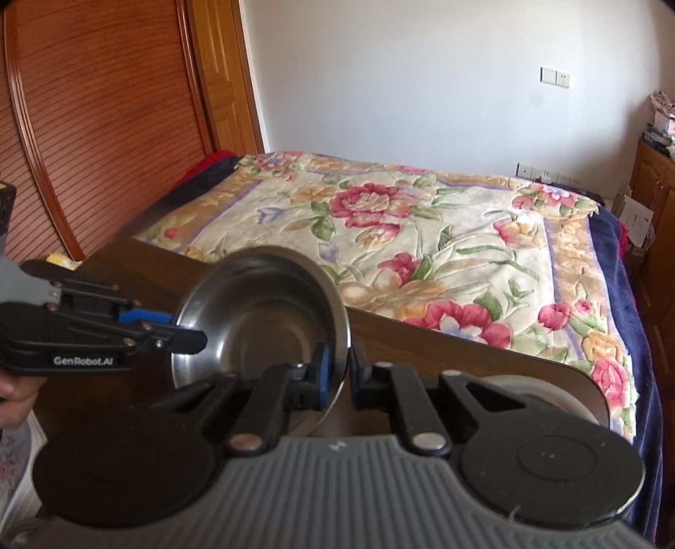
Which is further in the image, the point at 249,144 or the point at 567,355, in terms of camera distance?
the point at 249,144

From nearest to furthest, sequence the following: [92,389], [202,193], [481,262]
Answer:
[92,389] < [481,262] < [202,193]

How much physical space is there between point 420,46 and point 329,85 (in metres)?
0.645

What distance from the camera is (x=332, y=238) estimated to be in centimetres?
84.1

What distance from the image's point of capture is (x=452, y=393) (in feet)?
0.242

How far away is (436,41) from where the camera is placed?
130.0cm

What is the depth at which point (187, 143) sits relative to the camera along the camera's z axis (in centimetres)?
106.6

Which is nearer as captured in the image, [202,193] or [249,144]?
[202,193]

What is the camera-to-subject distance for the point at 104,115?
69.8 cm

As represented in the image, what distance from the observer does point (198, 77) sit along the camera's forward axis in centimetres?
97.4

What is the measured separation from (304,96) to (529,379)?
2.152 metres

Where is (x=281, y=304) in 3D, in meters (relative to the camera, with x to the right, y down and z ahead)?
(-0.036, 0.016, 0.192)

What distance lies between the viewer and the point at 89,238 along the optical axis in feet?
2.561

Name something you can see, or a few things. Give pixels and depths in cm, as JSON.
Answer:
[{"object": "switch plate", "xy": [551, 78], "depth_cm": 112.9}, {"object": "floral blanket", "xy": [422, 237], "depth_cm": 81.4}, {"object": "white wall", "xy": [401, 85], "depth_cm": 156.0}, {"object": "slatted wooden door", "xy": [106, 127], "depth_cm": 72.2}]

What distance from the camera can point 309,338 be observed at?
17.6cm

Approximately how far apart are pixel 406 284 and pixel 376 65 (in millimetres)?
1524

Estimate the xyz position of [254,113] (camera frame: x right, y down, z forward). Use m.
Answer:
(-0.623, -1.205, 2.023)

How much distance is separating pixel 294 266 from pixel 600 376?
60.5 centimetres
